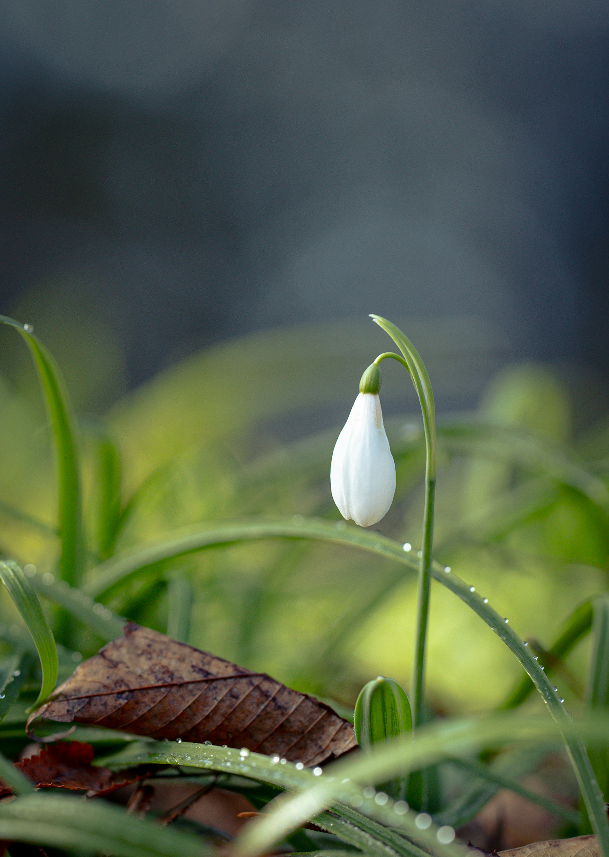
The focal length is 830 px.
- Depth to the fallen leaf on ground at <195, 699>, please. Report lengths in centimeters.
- 15.8cm
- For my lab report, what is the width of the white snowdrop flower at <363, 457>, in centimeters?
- 1.1cm
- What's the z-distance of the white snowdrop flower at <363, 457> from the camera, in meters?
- 0.146m
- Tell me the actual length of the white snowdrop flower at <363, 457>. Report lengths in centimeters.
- 2.8cm
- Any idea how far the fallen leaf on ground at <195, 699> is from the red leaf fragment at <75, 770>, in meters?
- 0.029m
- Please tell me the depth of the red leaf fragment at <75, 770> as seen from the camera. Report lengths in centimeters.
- 16.2cm
